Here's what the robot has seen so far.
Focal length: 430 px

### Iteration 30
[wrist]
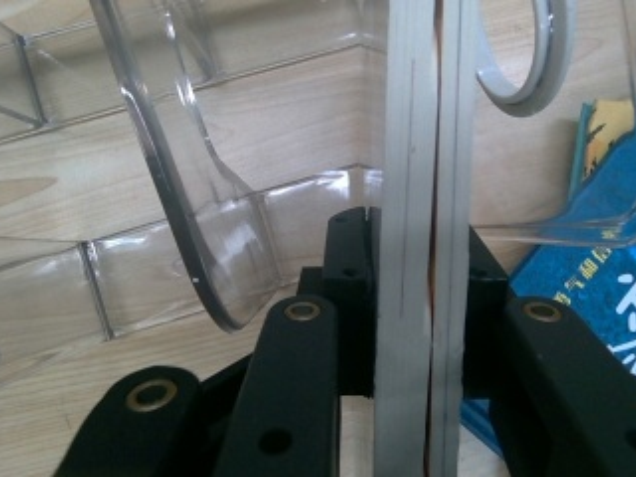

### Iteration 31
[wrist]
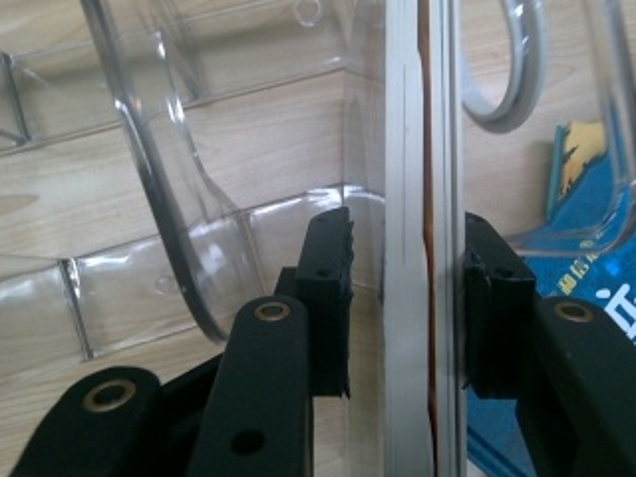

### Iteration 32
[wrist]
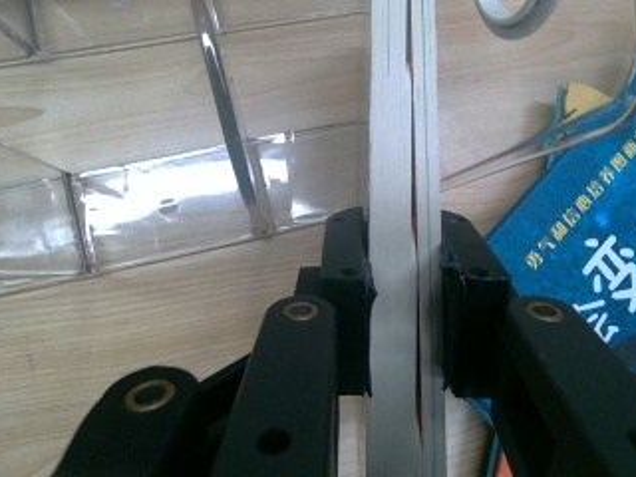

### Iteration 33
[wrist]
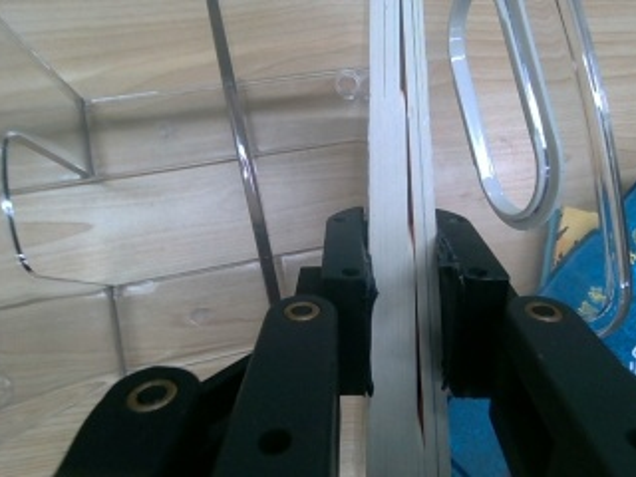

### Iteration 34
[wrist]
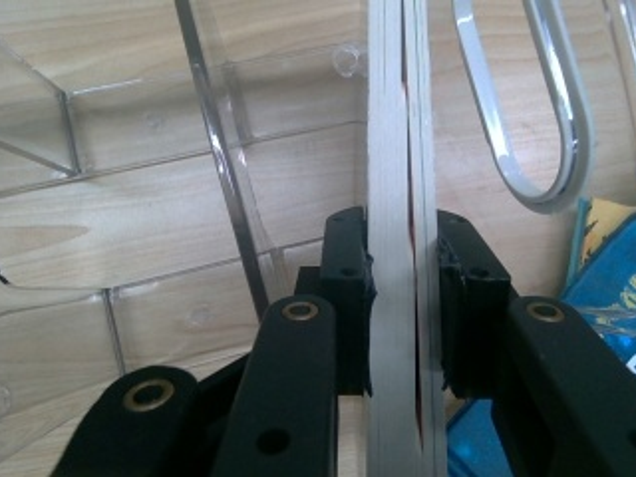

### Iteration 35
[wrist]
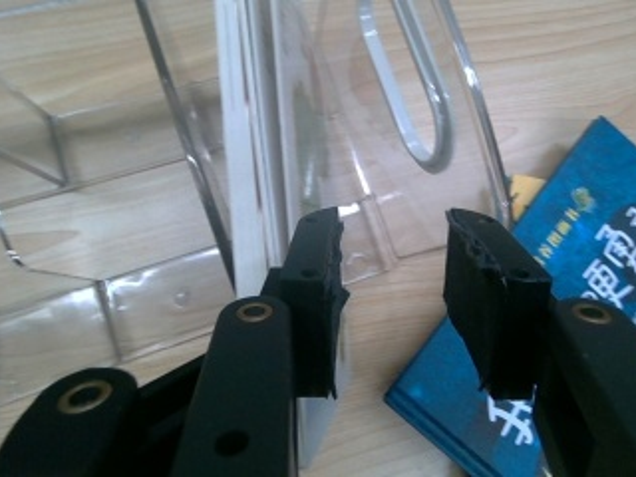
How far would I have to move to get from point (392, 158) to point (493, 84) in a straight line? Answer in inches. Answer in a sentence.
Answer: They're about 3.6 in apart.
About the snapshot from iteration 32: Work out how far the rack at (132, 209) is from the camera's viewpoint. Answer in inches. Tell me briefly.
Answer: Approximately 8.1 in.
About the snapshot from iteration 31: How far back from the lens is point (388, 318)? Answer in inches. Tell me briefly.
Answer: Close to 3.2 in.
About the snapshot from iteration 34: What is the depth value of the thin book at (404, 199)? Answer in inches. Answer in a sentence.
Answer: I'd say 3.7 in.
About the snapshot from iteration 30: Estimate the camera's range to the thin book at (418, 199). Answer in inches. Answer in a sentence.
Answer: I'd say 2.9 in.
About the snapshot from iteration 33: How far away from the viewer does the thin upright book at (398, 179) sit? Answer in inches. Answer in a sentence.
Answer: The camera is 3.8 in from the thin upright book at (398, 179).
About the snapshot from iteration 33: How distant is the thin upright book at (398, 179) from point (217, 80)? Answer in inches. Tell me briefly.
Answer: Roughly 7.0 in in a straight line.
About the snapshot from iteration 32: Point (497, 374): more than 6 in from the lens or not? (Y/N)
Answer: N.
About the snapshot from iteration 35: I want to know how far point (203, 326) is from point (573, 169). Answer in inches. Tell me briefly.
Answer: Roughly 9.2 in in a straight line.
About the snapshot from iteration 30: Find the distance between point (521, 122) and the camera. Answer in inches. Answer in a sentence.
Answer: The camera is 8.1 in from point (521, 122).
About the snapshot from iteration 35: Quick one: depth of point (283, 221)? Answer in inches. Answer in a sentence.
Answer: It's roughly 4.9 in from the lens.
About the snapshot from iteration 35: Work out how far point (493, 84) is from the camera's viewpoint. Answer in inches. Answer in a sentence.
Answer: I'd estimate 11.1 in.
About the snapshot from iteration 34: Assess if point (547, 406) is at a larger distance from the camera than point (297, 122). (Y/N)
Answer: N.
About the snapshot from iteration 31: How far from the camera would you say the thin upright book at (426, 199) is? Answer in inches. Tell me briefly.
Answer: Approximately 3.3 in.
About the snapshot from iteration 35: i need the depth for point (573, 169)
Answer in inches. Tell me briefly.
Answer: Roughly 9.7 in from the viewpoint.
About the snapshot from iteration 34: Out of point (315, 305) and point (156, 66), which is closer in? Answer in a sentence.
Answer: Pretty sure it's point (315, 305).
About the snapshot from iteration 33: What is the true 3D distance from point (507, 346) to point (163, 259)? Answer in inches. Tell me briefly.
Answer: Roughly 7.6 in.
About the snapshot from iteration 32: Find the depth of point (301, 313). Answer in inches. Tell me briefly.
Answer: 3.1 in, roughly.
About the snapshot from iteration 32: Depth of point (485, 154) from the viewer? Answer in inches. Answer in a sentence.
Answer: Point (485, 154) sits about 8.7 in away.
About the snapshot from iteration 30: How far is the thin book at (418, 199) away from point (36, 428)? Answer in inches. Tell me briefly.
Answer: Around 8.8 in.
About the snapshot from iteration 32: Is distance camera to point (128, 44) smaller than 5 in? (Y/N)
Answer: N.
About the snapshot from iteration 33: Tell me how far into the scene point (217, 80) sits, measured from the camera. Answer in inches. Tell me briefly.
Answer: 9.5 in.
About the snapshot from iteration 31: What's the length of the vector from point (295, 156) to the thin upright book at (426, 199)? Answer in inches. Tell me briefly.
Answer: Roughly 5.4 in in a straight line.
